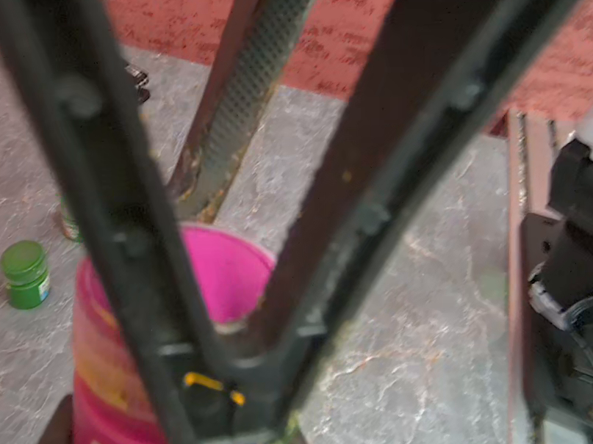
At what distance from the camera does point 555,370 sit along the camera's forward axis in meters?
0.408

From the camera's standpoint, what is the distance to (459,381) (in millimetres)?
397

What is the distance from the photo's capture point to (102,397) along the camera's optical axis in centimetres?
6.7

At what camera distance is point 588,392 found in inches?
15.62

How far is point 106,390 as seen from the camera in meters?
0.067

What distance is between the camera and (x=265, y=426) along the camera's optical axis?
67 millimetres

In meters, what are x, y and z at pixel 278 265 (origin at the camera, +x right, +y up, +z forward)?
(-0.003, -0.005, 0.061)

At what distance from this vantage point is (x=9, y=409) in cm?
30.3

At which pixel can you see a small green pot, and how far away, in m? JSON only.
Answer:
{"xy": [24, 271], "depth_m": 0.336}

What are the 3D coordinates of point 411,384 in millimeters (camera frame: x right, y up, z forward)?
(70, -98, 386)

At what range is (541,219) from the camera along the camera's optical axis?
53.0cm
